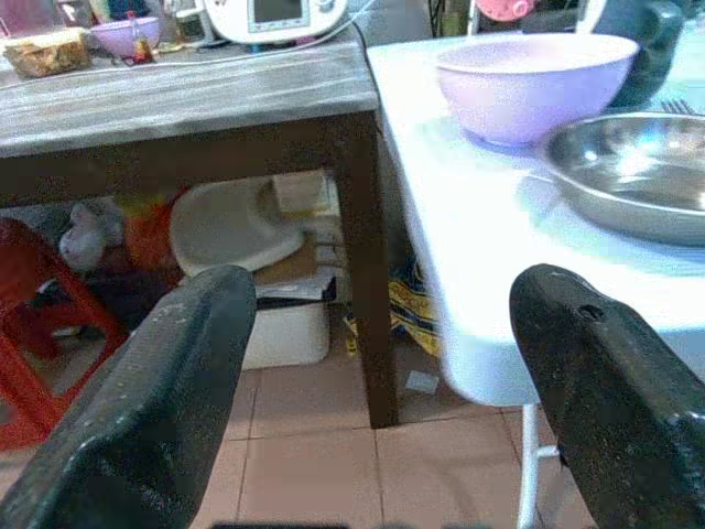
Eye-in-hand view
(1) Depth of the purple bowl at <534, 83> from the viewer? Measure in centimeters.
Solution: Close to 29.2 centimeters.
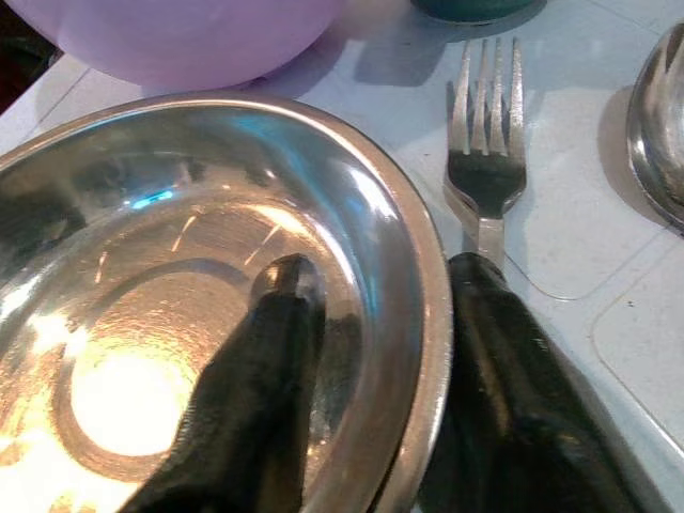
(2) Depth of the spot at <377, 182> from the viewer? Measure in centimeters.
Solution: Close to 10.8 centimeters.
